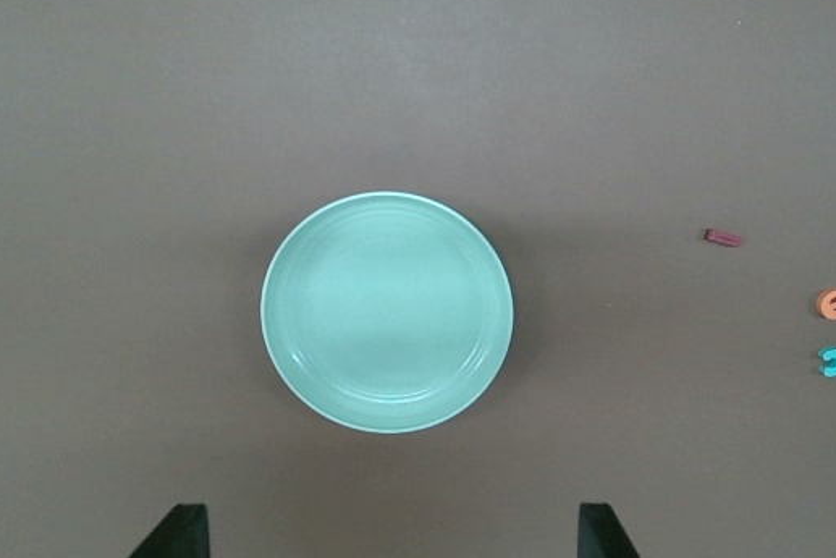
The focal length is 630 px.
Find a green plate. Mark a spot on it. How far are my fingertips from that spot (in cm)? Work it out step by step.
Where the fingertips would meet: pixel (395, 517), depth: about 16.4 cm
Green plate: pixel (385, 296), depth: about 50.5 cm
Forward = object depth - fingertip depth = 50.5 - 16.4 = 34.1 cm
Right of the fingertips: about -2.9 cm
Down from the fingertips: about -4.9 cm
Distance = sqrt(forward^2 + right^2 + down^2) = sqrt(34.1^2 + (-2.9)^2 + (-4.9)^2) = 34.6 cm
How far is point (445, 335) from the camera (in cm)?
51.2
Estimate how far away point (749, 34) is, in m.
0.468
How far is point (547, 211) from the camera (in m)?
0.497
